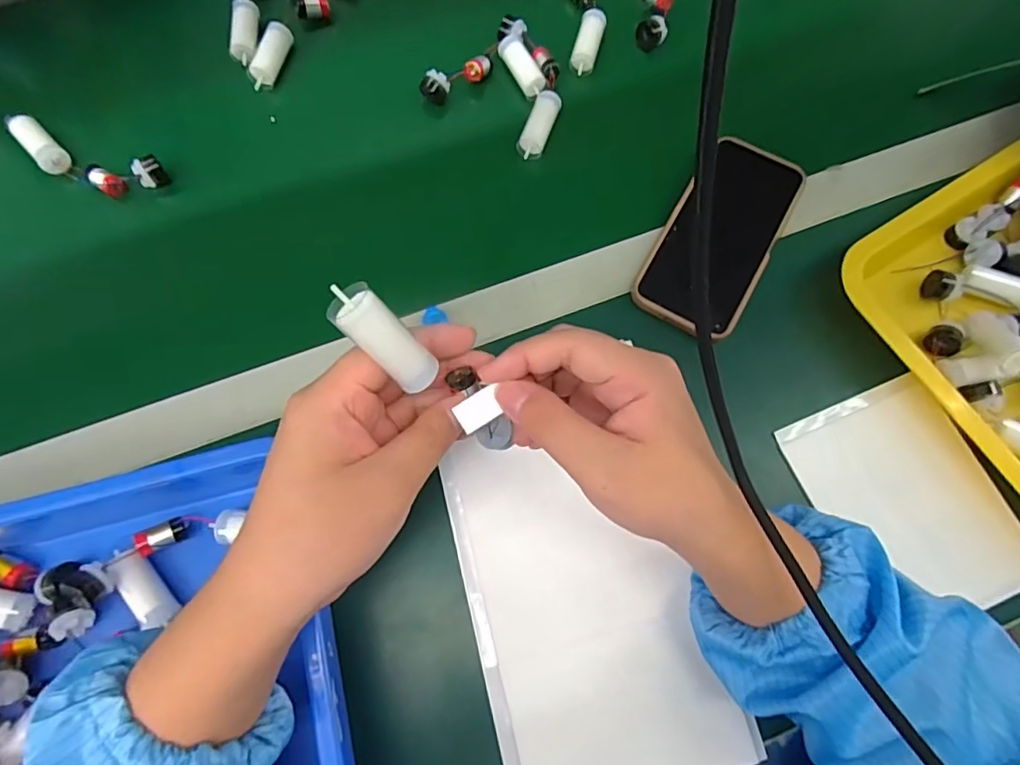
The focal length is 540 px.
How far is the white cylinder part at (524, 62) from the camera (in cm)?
45.2
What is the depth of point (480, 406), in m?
0.26
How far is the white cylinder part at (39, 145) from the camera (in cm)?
42.0
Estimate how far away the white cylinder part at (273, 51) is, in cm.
45.1
